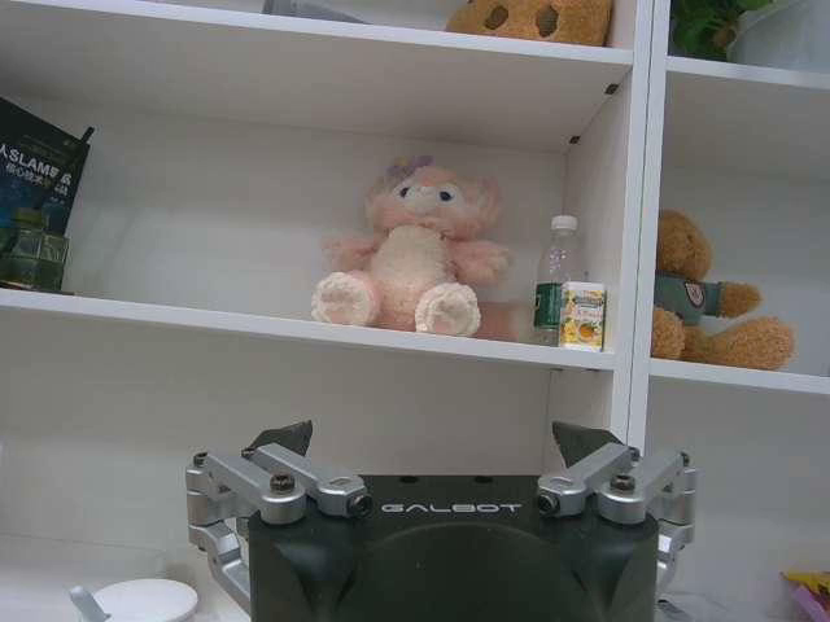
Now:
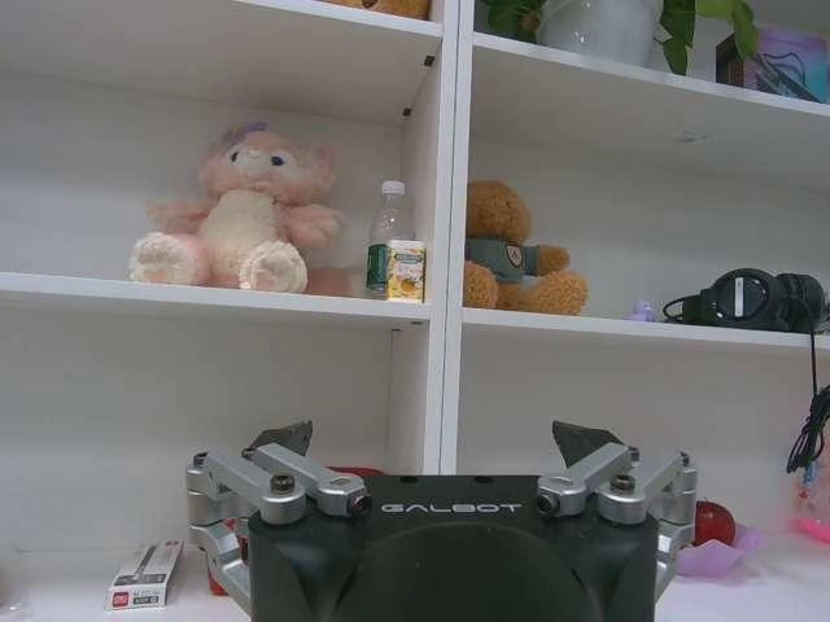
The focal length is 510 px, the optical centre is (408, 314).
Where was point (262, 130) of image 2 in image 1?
[429, 164]
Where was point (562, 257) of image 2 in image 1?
[751, 296]
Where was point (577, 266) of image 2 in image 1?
[763, 304]
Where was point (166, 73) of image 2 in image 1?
[340, 112]
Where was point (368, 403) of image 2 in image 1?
[523, 443]
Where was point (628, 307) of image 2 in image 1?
[827, 353]
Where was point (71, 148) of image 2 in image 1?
[253, 185]
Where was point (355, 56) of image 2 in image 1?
[532, 88]
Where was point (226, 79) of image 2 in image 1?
[395, 116]
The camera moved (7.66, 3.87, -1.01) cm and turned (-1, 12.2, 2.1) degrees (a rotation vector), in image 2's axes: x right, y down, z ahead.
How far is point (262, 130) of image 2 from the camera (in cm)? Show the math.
Same point in image 1: (429, 164)
Lens distortion: small
Corrected for the turn = (429, 164) rotated by (1, -12.2, -2.1) degrees = (314, 153)
Shift in x = 314 - 262 = 52 px
Pixels from centre = 314 - 408 = -94 px
Depth = (focal length · move right - pixels from centre · move ahead) / shift = (510 · 7.66 - (-94) · (-1.01)) / 52 = (3906.6 - 94.94) / 52 = 3811.66 / 52 = 73.3 cm
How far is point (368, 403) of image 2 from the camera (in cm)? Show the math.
Same point in image 1: (523, 443)
Lens distortion: small
Corrected for the turn = (523, 443) rotated by (1, -12.2, -2.1) degrees = (417, 428)
Shift in x = 417 - 368 = 49 px
Pixels from centre = 417 - 408 = 9 px
Depth = (focal length · move right - pixels from centre · move ahead) / shift = (510 · 7.66 - 9 · (-1.01)) / 49 = (3906.6 - (-9.09)) / 49 = 3915.69 / 49 = 79.9 cm
